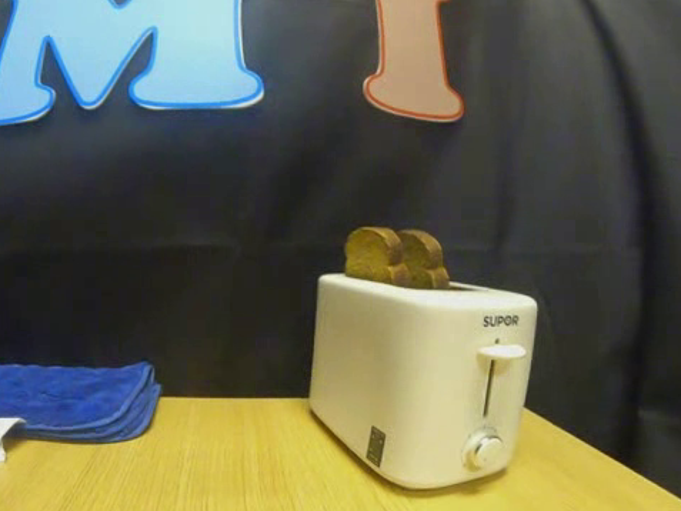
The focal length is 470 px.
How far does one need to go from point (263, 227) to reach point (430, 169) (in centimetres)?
23.6

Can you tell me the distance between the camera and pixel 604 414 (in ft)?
1.582

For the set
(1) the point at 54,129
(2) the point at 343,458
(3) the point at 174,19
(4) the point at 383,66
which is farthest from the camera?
(4) the point at 383,66

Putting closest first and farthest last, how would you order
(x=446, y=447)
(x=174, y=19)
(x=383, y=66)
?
(x=446, y=447)
(x=174, y=19)
(x=383, y=66)

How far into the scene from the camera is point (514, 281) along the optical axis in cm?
59.2

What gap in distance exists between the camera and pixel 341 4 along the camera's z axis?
0.554 m

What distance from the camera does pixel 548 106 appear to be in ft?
1.947

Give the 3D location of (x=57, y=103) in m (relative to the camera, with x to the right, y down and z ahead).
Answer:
(-0.314, -0.224, 0.437)

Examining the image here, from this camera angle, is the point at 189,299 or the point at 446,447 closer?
the point at 446,447

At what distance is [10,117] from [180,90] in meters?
0.209

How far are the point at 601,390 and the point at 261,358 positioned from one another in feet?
1.455

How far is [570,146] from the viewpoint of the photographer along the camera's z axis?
574mm

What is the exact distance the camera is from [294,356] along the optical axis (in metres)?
0.534

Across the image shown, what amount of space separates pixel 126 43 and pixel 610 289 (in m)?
0.686

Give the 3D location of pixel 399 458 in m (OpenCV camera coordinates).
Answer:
(0.049, 0.162, 0.297)

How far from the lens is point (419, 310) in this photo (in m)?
0.305

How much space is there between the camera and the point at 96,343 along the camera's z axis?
46.5 centimetres

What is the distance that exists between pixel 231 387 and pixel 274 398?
0.057 meters

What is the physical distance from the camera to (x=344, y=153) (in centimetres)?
54.5

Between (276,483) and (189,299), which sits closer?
(276,483)

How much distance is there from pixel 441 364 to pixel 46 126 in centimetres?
50.0

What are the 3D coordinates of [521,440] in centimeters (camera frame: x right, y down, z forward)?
(19.3, 19.5, 39.7)

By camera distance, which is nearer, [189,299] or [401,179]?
[189,299]
